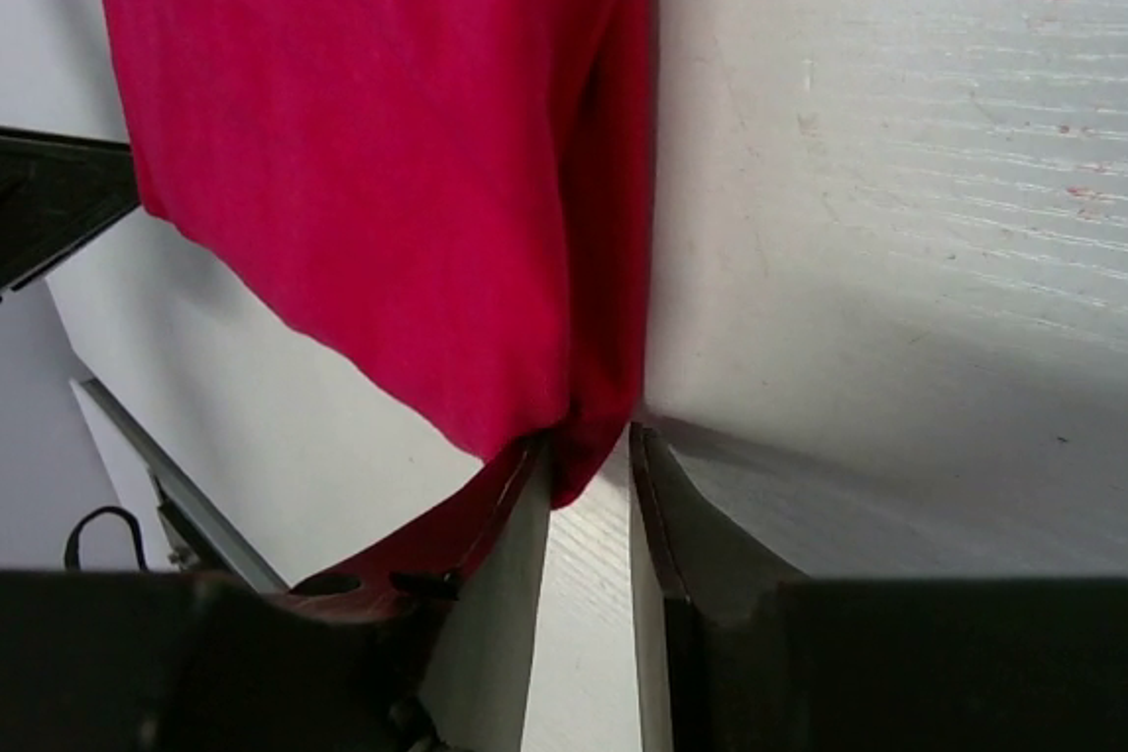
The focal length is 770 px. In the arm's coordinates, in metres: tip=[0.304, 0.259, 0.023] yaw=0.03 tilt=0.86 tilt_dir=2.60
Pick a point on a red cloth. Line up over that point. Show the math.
Red cloth: at (388, 85)
Spot straight below the gripper: (589, 446)
Error right in the picture ≈ -0.042 m
Error up in the picture ≈ 0.064 m
Picture right, in the arm's axes = (cos(yaw), sin(yaw)) = (cos(0.03), sin(0.03)) = (1.000, 0.030)
Picture up, in the arm's axes = (-sin(yaw), cos(yaw)) = (-0.030, 1.000)
Move = error right × picture right + error up × picture up = -0.042 × (1.000, 0.030) + 0.064 × (-0.030, 1.000) = (-0.044, 0.063) m
Goal = tip + move = (0.304, 0.259) + (-0.044, 0.063) = (0.260, 0.322) m
Length of the move = √((-0.044)² + 0.063²) = 0.077 m
Already lined up (within 0.02 m)? 0.077 ≥ 0.02, so no
